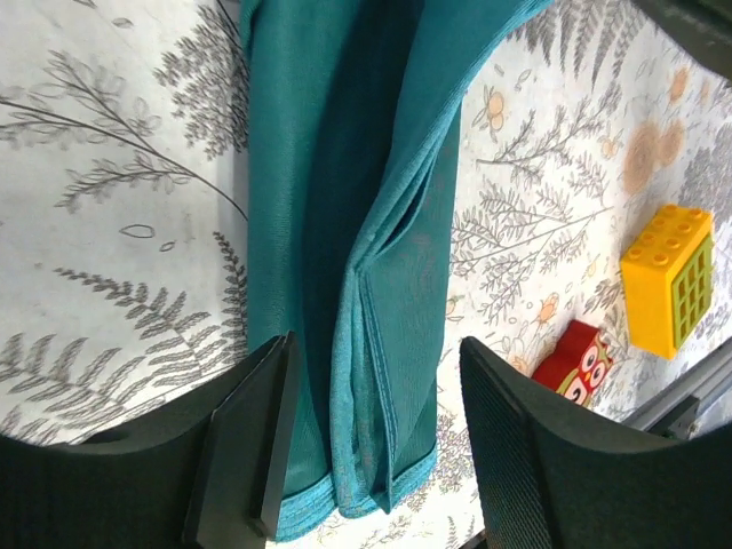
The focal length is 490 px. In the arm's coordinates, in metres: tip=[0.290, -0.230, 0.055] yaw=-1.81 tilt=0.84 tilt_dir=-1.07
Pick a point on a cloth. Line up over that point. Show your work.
Cloth: pixel (365, 65)
Going straight down, the gripper lands at: (331, 316)
Error right in the picture ≈ 0.027 m
Error up in the picture ≈ 0.080 m
Picture right, in the arm's axes = (cos(yaw), sin(yaw)) = (cos(-1.81), sin(-1.81)) = (-0.237, -0.972)
Picture up, in the arm's axes = (-sin(yaw), cos(yaw)) = (0.972, -0.237)
Move = error right × picture right + error up × picture up = 0.027 × (-0.237, -0.972) + 0.080 × (0.972, -0.237) = (0.071, -0.045) m
Target = tip + move = (0.290, -0.230) + (0.071, -0.045) = (0.361, -0.275) m
Distance to move = √(0.071² + (-0.045)²) = 0.084 m
Lined up before the move (within 0.02 m)? 0.084 ≥ 0.02, so no
